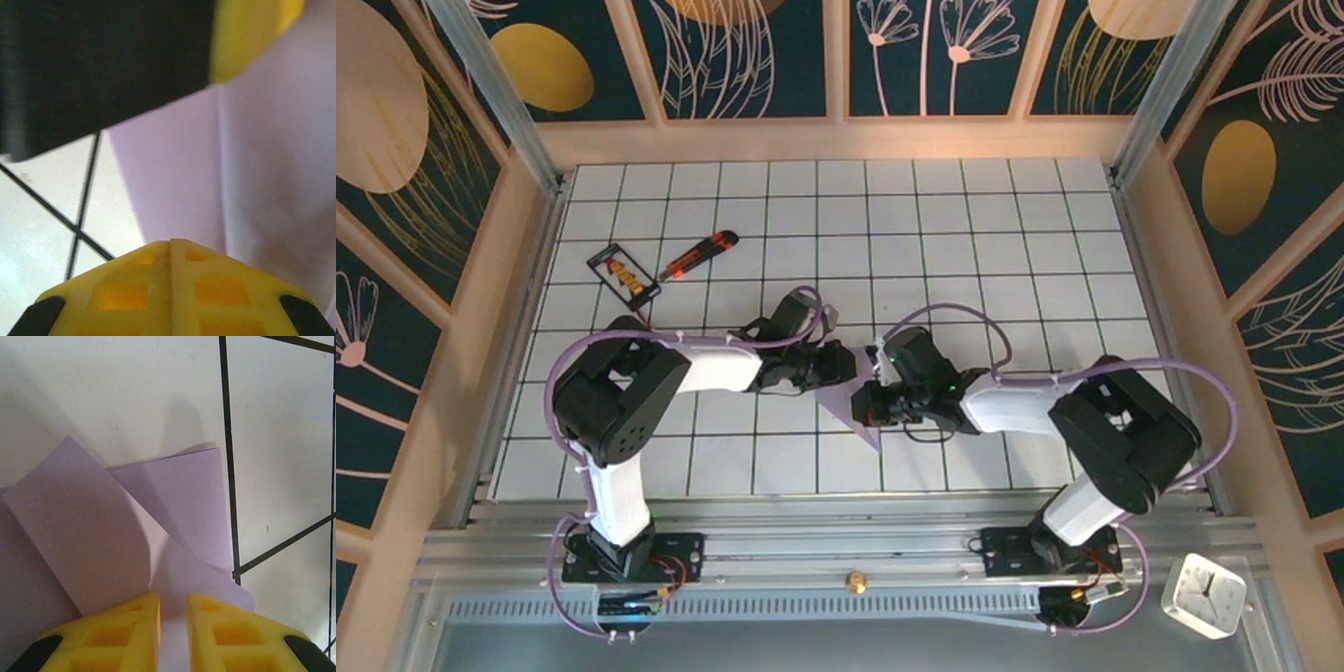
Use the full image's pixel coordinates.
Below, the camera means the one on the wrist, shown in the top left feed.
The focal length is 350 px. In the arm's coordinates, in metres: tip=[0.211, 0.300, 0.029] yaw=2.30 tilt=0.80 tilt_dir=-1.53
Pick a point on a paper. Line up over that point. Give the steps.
Paper: at (295, 144)
Going straight down, the gripper lands at: (205, 242)
Gap right in the picture ≈ 0.028 m
Gap up in the picture ≈ 0.030 m
Picture right, in the arm's axes = (cos(yaw), sin(yaw)) = (cos(2.30), sin(2.30)) = (-0.666, 0.746)
Picture up, in the arm's axes = (-sin(yaw), cos(yaw)) = (-0.746, -0.666)
Move = gap right × picture right + gap up × picture up = 0.028 × (-0.666, 0.746) + 0.030 × (-0.746, -0.666) = (-0.041, 0.001) m
New position = tip + move = (0.211, 0.300) + (-0.041, 0.001) = (0.170, 0.301) m
Distance to move = √((-0.041)² + 0.001²) = 0.041 m
Lined up already (within 0.02 m)? 0.041 ≥ 0.02, so no
